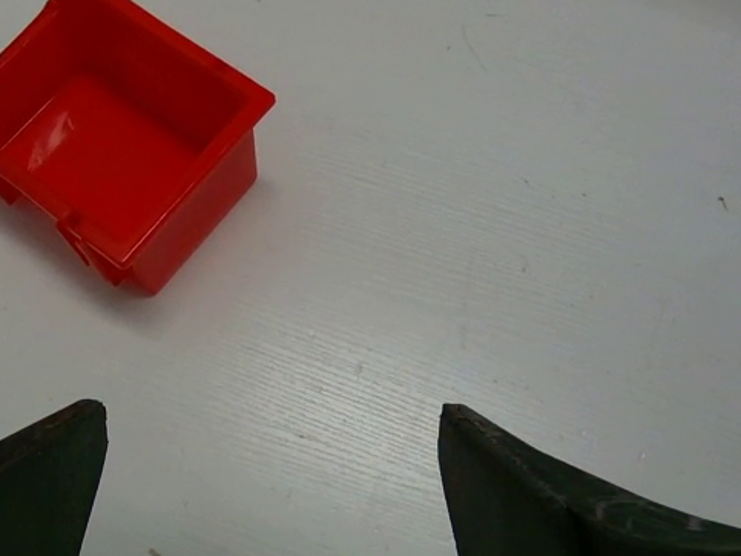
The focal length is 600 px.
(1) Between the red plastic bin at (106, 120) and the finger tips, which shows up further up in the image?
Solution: the red plastic bin at (106, 120)
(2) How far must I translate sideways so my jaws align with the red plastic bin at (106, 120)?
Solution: left by 11.7 centimeters
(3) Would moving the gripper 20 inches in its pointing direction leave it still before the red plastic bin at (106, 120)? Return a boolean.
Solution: false
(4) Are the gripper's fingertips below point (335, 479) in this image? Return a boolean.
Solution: false
